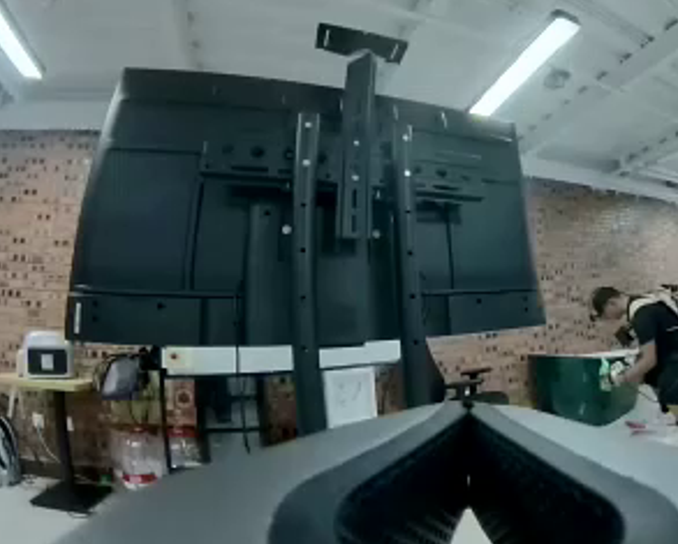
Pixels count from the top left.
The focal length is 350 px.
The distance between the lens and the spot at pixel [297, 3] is 1834 mm.
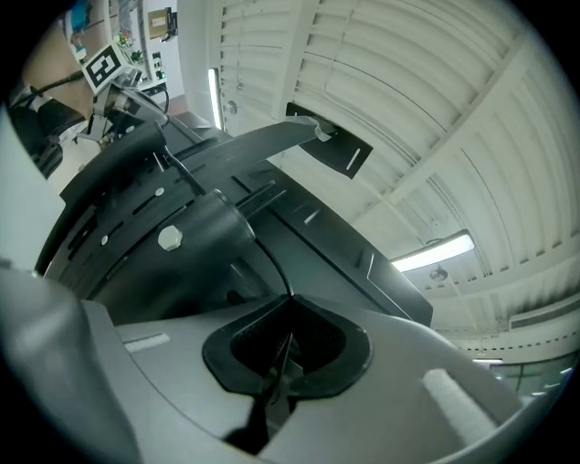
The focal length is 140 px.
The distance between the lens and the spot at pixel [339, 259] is 241 mm.
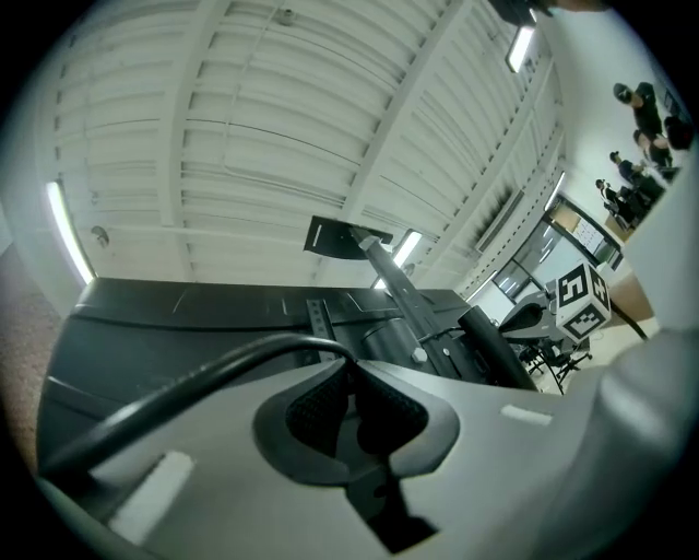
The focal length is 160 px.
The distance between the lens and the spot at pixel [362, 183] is 1239 mm.
